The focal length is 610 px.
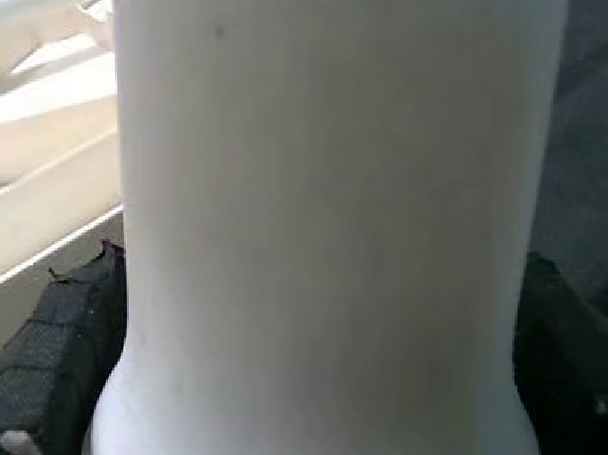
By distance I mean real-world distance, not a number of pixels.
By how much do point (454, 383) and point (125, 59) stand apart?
0.045 m

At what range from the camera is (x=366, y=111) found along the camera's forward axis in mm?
53

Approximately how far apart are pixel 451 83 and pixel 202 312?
0.031 meters

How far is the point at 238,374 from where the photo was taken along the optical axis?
5.8 cm

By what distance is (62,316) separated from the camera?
74 mm

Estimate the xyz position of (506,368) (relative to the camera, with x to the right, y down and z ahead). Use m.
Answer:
(0.022, 0.015, 0.069)

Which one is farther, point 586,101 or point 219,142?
point 586,101

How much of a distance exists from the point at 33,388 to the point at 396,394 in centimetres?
3.8

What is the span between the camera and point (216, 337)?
0.189 ft

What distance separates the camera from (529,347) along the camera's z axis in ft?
0.251

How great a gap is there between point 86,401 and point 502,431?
46 millimetres

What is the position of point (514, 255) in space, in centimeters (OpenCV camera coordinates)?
(2.1, 0.3, 6.3)

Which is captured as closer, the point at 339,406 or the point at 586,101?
the point at 339,406

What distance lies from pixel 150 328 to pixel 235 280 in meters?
0.012

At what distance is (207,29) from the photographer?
0.053 metres

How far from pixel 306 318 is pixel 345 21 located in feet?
0.086

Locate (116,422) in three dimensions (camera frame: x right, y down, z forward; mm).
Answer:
(-20, 21, 65)

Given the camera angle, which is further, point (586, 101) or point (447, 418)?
point (586, 101)

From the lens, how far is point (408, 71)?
5.3cm

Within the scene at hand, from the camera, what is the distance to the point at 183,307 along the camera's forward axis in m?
0.058

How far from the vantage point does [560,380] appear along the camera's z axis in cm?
7.1
